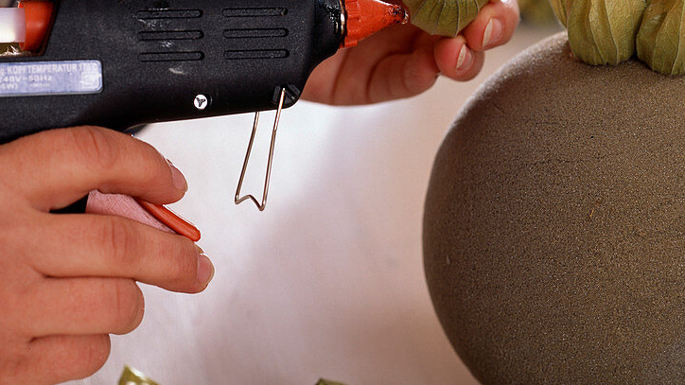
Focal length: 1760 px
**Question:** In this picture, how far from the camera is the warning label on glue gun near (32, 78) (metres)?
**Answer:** approx. 0.582 metres

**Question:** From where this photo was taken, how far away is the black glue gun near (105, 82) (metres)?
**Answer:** approx. 0.590 metres

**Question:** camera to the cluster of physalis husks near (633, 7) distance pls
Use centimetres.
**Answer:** approx. 65.6 centimetres

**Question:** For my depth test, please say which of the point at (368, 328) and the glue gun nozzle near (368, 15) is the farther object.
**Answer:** the point at (368, 328)

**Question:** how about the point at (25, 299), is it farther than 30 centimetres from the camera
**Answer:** yes

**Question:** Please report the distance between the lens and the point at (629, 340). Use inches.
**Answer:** approx. 25.3 inches

